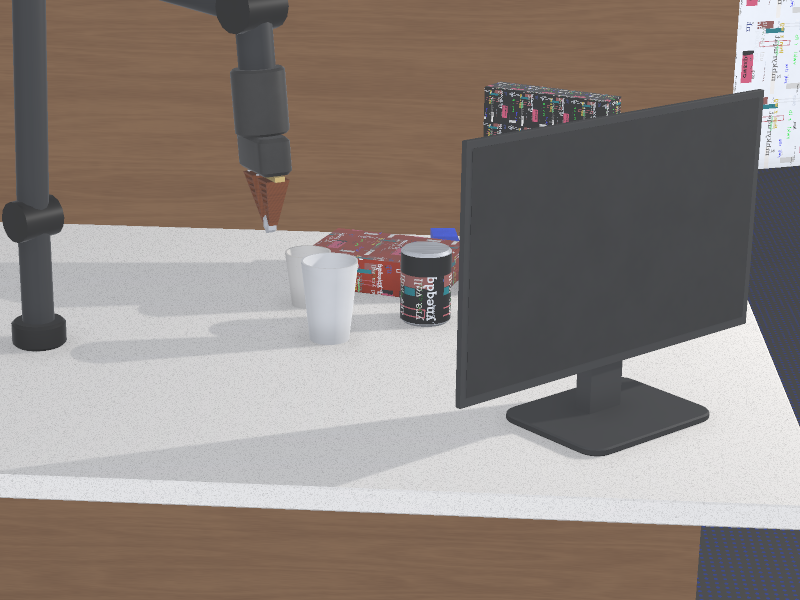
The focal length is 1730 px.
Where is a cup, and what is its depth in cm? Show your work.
Pixel: (329, 295)
Edge pixels: (329, 253), (329, 344)
Apparent span = 344 - 253 = 91 px
Physical span ≈ 13.2 cm
Depth = focal length · physical span / apparent span = 1730 · 13.2 / 91 = 250.9 cm
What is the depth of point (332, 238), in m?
2.747
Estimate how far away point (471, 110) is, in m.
3.027
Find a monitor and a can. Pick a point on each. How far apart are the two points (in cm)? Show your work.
Monitor: at (603, 261), depth ≈ 209.4 cm
Can: at (425, 283), depth ≈ 248.3 cm
Offset across the image ≈ 21.0 cm
Depth offset = 248.3 - 209.4 = 38.9 cm
Distance = √(offset across the image² + depth offset²) = √(21.0² + 38.9²) = 44.2 cm
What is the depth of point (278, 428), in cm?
213.1
